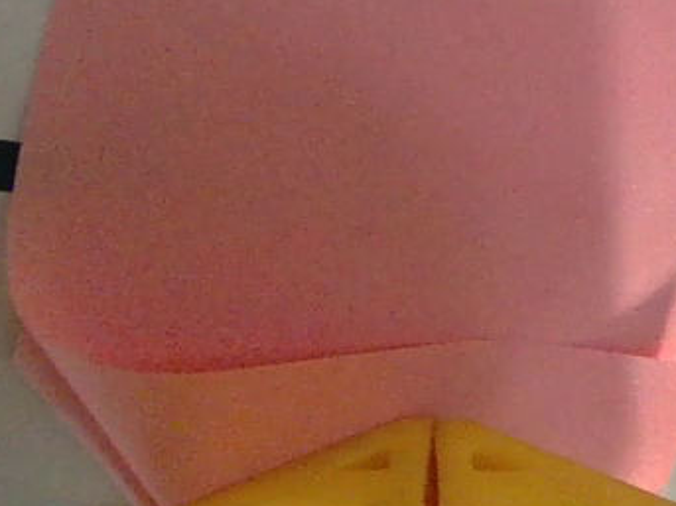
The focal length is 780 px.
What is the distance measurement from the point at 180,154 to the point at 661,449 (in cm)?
9.3

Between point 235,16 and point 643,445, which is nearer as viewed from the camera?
point 235,16

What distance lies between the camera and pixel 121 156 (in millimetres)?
67

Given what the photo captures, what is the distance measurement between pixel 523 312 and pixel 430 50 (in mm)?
36

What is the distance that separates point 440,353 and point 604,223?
3.0cm

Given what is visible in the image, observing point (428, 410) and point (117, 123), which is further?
point (428, 410)

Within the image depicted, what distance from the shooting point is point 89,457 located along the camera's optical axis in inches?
2.93

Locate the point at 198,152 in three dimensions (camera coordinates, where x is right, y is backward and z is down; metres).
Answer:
(-0.012, -0.071, -0.009)

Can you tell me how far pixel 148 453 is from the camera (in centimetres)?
7.6

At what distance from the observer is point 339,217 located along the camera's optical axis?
80 mm

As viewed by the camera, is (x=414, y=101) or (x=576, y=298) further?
(x=576, y=298)

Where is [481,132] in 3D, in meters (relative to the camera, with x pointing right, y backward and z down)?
(0.016, -0.087, -0.014)

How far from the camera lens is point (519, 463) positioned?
0.260ft

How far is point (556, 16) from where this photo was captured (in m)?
0.088

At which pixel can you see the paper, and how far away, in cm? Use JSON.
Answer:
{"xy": [438, 52], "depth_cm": 8.1}

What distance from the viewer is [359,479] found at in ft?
0.253

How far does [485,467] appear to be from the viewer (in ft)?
0.268

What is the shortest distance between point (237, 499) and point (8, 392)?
2.2 centimetres
